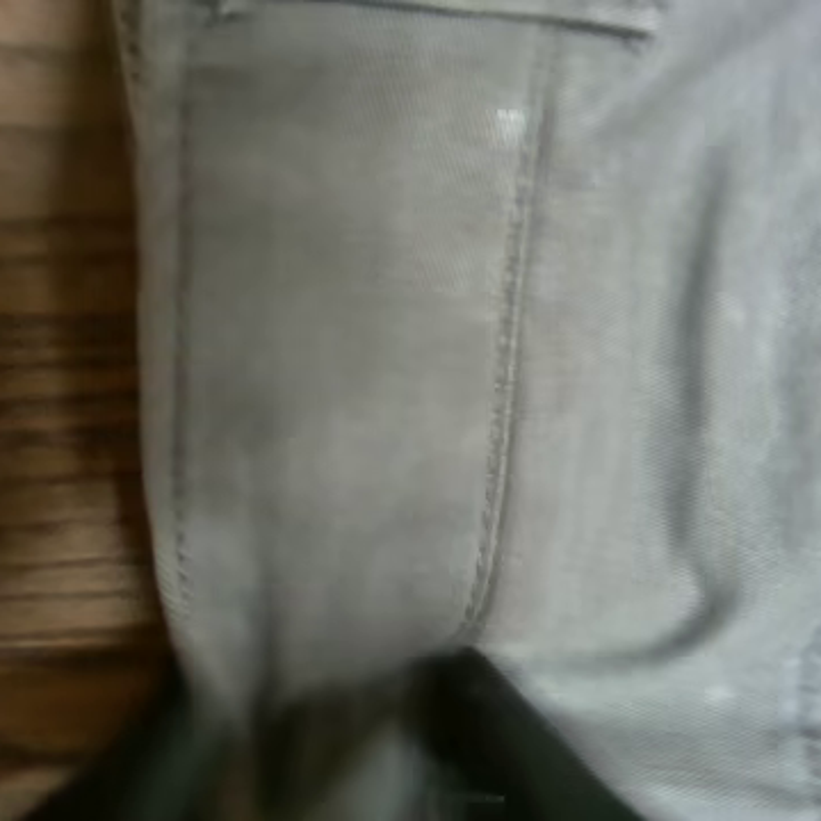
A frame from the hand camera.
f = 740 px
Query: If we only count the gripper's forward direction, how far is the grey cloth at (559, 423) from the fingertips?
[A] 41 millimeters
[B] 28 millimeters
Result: [B] 28 millimeters
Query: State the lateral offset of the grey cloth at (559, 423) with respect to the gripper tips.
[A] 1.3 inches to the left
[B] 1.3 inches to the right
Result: [B] 1.3 inches to the right
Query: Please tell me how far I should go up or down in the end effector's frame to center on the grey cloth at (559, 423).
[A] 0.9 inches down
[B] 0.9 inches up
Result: [B] 0.9 inches up
